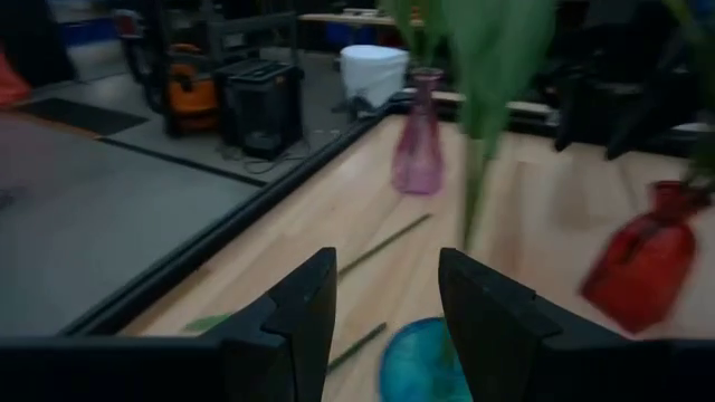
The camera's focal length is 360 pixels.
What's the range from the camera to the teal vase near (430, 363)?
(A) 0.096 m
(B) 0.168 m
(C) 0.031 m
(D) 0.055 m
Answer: (B) 0.168 m
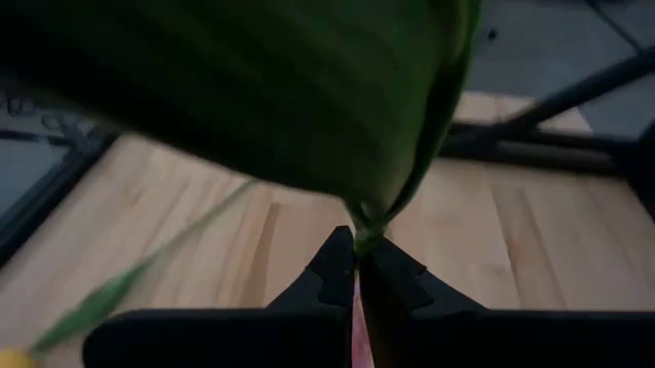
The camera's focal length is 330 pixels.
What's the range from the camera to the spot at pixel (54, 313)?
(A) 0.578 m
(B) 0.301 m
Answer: (B) 0.301 m
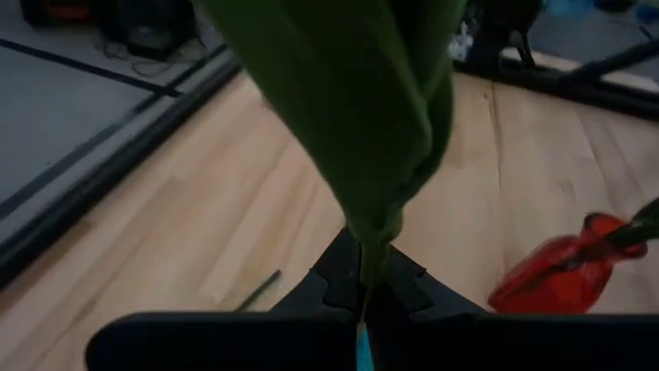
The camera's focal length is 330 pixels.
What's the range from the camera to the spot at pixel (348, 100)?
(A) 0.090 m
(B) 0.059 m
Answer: (B) 0.059 m
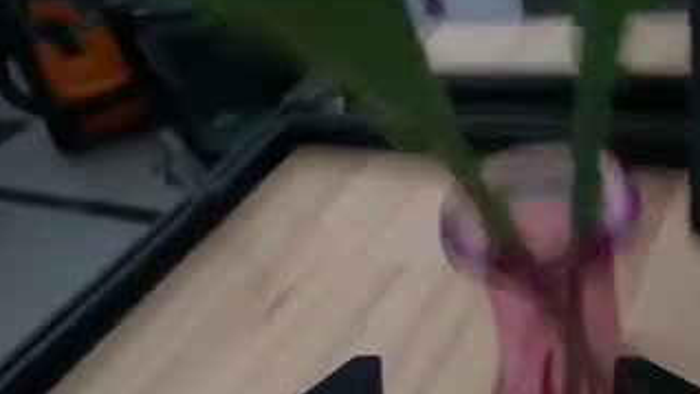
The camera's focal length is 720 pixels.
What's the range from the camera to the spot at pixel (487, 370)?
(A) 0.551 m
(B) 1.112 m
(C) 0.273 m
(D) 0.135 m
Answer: (C) 0.273 m
